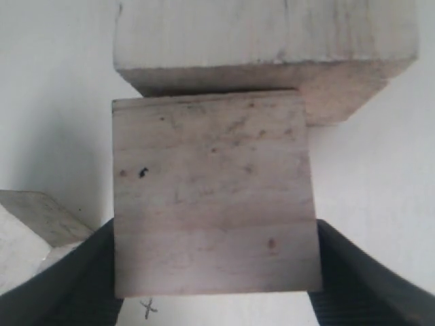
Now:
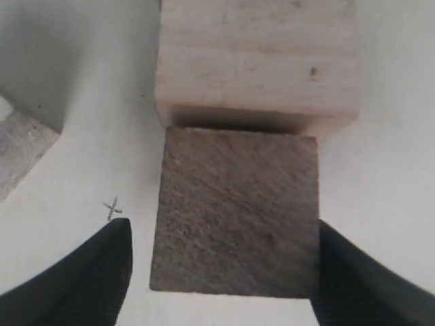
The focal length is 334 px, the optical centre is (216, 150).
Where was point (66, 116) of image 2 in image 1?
[104, 214]
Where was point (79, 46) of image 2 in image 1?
[109, 144]
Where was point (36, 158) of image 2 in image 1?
hidden
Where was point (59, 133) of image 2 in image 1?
hidden
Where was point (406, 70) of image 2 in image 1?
out of view
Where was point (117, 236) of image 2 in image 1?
on the gripper
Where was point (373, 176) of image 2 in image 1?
[414, 266]
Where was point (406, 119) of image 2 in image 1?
out of view
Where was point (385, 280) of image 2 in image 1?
on the gripper
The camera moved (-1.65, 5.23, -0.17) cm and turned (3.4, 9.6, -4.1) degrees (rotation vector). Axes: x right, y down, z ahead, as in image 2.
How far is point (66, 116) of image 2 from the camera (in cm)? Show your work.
Match in image 1: (104, 214)
Lens distortion: small
With the camera's turn undone = (104, 214) rotated by (-3.4, -9.6, 4.1) degrees = (30, 230)
Disparity in y = 230 - 116 = 114 px
Pixels from centre = 230 - 150 = 80 px
Depth = (focal length * move down - pixels from centre * move ahead) / disparity = (334 * 5.23 - 80 * (-0.17)) / 114 = (1746.82 - (-13.6)) / 114 = 1760.42 / 114 = 15.4 cm
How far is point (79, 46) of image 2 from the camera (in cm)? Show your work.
Match in image 1: (109, 144)
Lens distortion: small
With the camera's turn undone = (109, 144) rotated by (-3.4, -9.6, 4.1) degrees = (43, 154)
Disparity in y = 154 - 46 = 108 px
Pixels from centre = 154 - 150 = 4 px
Depth = (focal length * move down - pixels from centre * move ahead) / disparity = (334 * 5.23 - 4 * (-0.17)) / 108 = (1746.82 - (-0.68)) / 108 = 1747.5 / 108 = 16.2 cm
